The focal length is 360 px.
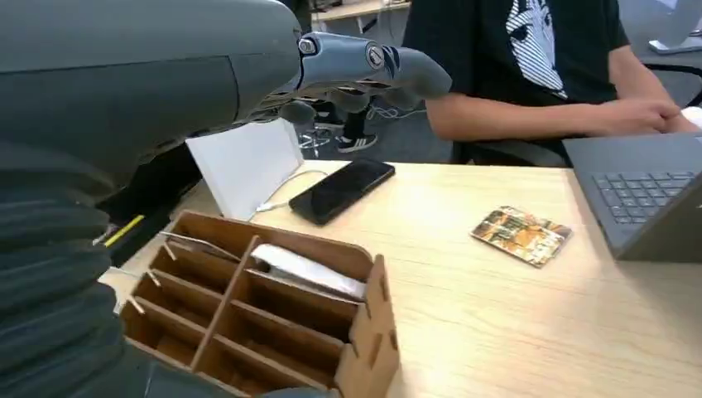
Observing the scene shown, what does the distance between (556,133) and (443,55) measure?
213 millimetres

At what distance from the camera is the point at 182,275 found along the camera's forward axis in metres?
0.314

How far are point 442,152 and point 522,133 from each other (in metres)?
1.198

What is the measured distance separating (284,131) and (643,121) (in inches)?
20.48

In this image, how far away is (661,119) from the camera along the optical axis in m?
0.488

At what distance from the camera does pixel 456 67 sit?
1.861 feet

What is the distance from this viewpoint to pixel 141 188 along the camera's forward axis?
538 millimetres

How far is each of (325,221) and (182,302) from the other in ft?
0.640

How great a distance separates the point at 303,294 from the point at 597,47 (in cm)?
58.6

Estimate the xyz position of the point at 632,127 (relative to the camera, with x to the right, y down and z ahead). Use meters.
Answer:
(0.388, -0.104, 0.495)

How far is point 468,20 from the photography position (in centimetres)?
53.4

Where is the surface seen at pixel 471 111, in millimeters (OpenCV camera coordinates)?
(189, -148, 586)

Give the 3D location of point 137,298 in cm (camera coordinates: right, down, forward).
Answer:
(-17.0, 7.5, 27.2)

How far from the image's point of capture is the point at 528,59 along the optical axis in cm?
54.2

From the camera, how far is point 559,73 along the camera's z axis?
1.810 ft

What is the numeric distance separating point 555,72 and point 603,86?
8.4 centimetres

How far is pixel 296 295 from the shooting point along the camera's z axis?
0.795 feet

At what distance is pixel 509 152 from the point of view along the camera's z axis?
1.957 feet
